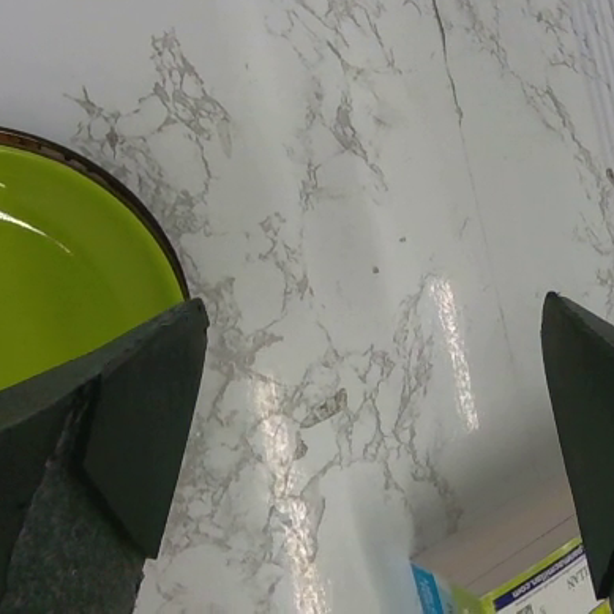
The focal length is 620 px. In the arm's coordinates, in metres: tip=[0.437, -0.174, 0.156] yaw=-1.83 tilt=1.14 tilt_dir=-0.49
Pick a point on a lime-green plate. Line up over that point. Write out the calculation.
Lime-green plate: pixel (10, 265)
Spot straight below the gripper: (232, 340)
Error right in the picture ~ -0.087 m
Error up in the picture ~ 0.025 m
Picture right, in the arm's axes = (cos(yaw), sin(yaw)) = (cos(-1.83), sin(-1.83)) = (-0.256, -0.967)
Picture up, in the arm's axes = (-sin(yaw), cos(yaw)) = (0.967, -0.256)
Move = error right * picture right + error up * picture up = -0.087 * (-0.256, -0.967) + 0.025 * (0.967, -0.256) = (0.046, 0.078) m
Target = tip + move = (0.437, -0.174) + (0.046, 0.078) = (0.483, -0.096) m
Length of the move = sqrt(0.046**2 + 0.078**2) = 0.091 m
Lined up before the move (within 0.02 m)? 0.091 >= 0.02, so no
